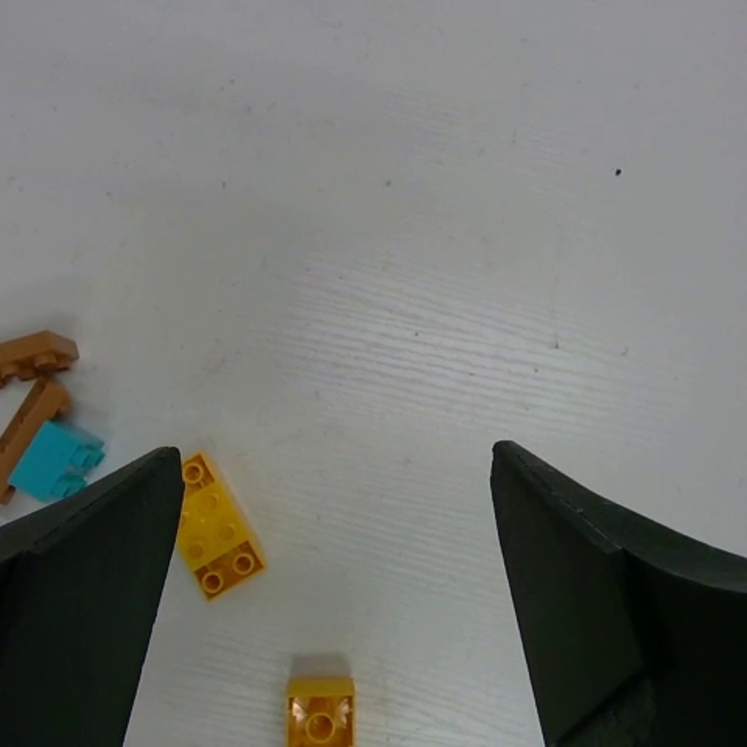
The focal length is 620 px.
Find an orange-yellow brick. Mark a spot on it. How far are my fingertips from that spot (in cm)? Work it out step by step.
Where the fingertips would meet: at (336, 457), depth: about 14.9 cm
Orange-yellow brick: at (318, 704), depth: about 27.7 cm
Ahead = object depth - fingertip depth = 27.7 - 14.9 = 12.8 cm
Right of the fingertips: about -1.3 cm
Down from the fingertips: about 12.9 cm
Total distance = sqrt(ahead^2 + right^2 + down^2) = sqrt(12.8^2 + (-1.3)^2 + 12.9^2) = 18.2 cm
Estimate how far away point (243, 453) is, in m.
0.307
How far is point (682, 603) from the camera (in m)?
0.061
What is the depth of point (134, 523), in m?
0.118
